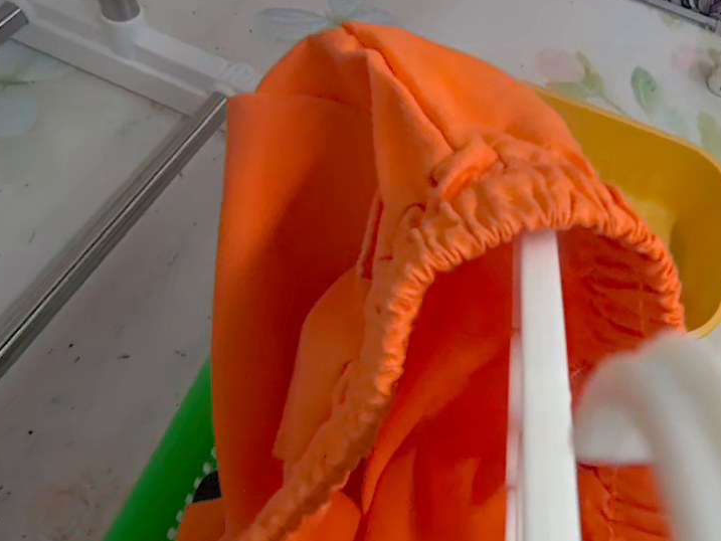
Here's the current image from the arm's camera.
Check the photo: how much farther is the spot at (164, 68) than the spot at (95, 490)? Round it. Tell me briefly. 11 cm, approximately.
